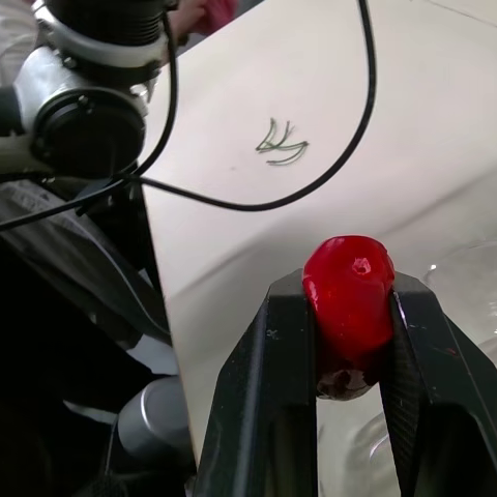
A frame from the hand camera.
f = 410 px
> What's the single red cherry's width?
Just about 0.5 inches.
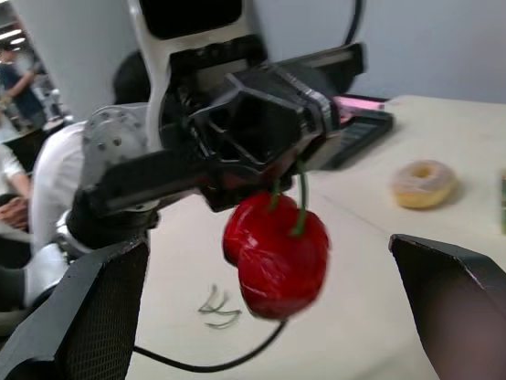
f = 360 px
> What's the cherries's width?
Just about 1.1 inches.
